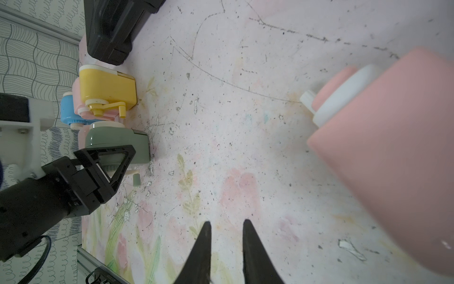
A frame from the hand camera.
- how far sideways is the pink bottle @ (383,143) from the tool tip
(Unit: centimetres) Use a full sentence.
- The left-right offset of the pink bottle @ (383,143) with respect to the end effector is 6.0 centimeters right.
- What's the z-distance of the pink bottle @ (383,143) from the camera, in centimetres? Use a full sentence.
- The pink bottle @ (383,143) has a depth from the camera of 6.0 centimeters.
